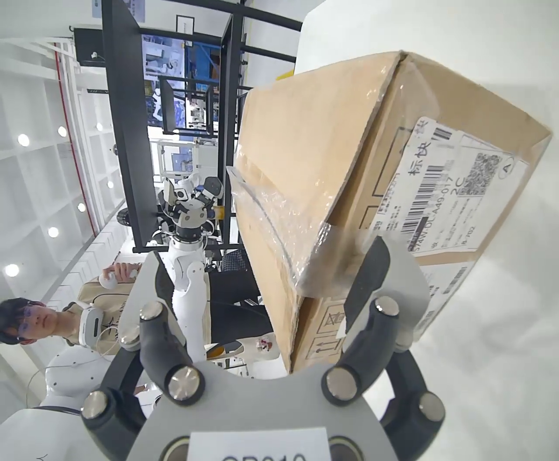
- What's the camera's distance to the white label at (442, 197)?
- 12.3 centimeters.
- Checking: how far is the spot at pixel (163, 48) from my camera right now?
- 248.4 centimeters.
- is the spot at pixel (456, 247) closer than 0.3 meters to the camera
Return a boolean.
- True
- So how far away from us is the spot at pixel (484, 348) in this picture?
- 17.2 centimeters.
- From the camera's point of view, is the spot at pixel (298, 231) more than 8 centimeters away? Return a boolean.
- True
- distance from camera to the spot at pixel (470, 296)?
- 18.7 centimeters.
